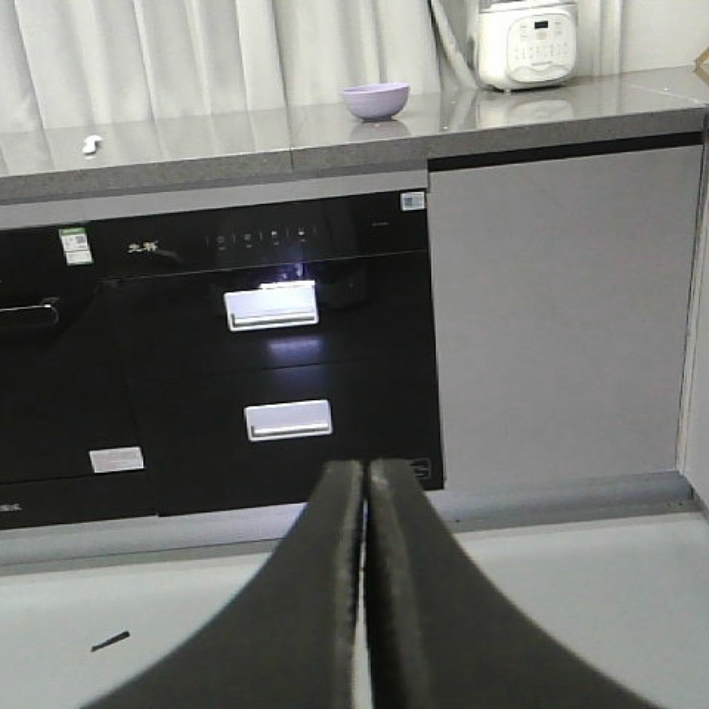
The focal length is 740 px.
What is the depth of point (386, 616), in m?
0.088
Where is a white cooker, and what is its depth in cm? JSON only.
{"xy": [529, 42], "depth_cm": 154.1}
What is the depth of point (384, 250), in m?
1.292
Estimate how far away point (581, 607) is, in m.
1.351
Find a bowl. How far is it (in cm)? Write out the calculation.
Position in the image: (375, 99)
Opposite edges: (347, 105), (407, 99)
Apparent size = √((407 - 347)² + (105 - 99)²) = 60 px
Physical size ≈ 11.3 cm
Depth = focal length · physical size / apparent size = 740 · 11.3 / 60 = 139.4 cm
